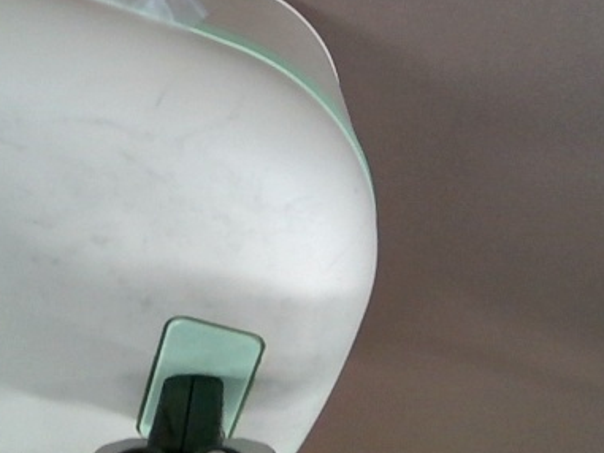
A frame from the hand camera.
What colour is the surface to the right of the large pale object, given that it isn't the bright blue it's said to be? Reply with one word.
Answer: Brown
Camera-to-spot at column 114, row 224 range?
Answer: The spot at column 114, row 224 sits about 13.8 centimeters away.
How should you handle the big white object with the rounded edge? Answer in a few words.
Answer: Gently, gripping by its edge.
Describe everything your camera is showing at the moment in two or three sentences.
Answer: A large white object with a rounded corner, a thin green edge and faint marks fills the left side of the view. A pale green rectangular piece with a dark part in front of it is near the bottom, and something see-through is at the top left. The right side is a plain brownish surface with soft shading.
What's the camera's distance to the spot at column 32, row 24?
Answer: Somewhere near 12.6 centimeters.
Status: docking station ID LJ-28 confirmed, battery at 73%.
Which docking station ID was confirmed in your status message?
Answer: The confirmed docking station ID is LJ-28.
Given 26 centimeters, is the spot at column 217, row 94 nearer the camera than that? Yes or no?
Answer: yes
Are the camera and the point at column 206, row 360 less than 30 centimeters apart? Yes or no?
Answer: yes
